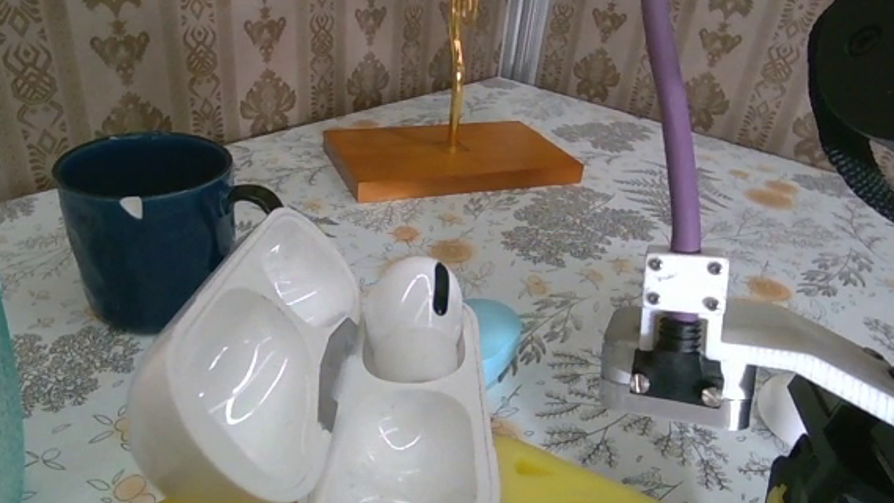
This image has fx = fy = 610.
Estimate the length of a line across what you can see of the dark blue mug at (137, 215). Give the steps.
Physical span: about 10.1 cm
Edge pixels: (81, 274), (209, 140)
Span in the image = sqrt((209 - 81)^2 + (274 - 140)^2) = 185 px
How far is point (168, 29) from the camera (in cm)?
51.4
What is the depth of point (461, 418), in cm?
7.3
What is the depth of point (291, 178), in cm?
52.4
